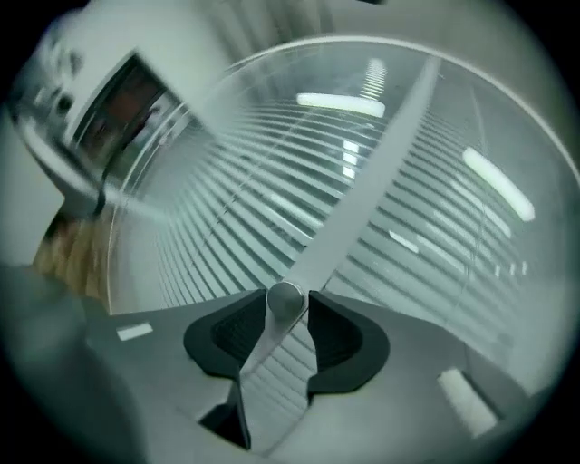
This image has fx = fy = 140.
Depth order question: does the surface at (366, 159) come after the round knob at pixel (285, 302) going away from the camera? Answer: yep
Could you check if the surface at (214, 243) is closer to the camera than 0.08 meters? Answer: nope
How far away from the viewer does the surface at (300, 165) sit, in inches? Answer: 7.5 inches
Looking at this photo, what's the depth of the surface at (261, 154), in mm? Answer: 229 millimeters
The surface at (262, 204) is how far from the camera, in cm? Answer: 19.6 centimeters
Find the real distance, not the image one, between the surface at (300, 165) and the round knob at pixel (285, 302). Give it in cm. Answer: 17.8 centimeters
